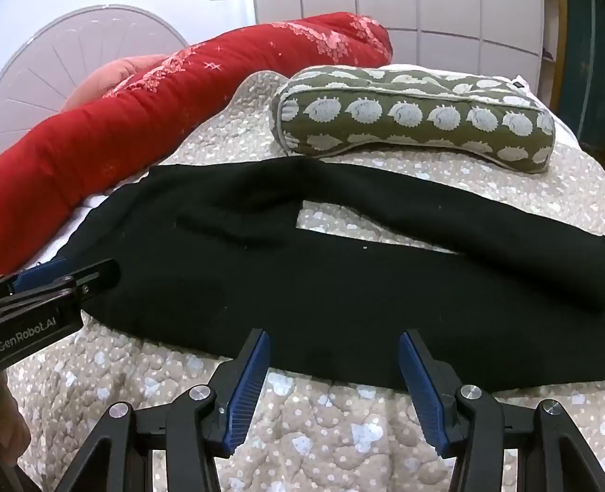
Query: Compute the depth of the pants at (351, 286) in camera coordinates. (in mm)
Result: 199 millimetres
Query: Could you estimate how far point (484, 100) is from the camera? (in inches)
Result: 11.3 inches
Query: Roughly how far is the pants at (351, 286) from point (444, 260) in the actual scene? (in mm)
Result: 77 millimetres
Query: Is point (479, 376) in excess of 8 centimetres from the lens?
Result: yes
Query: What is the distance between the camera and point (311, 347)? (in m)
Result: 0.170 metres
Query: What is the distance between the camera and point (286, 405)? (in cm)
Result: 14.9 centimetres
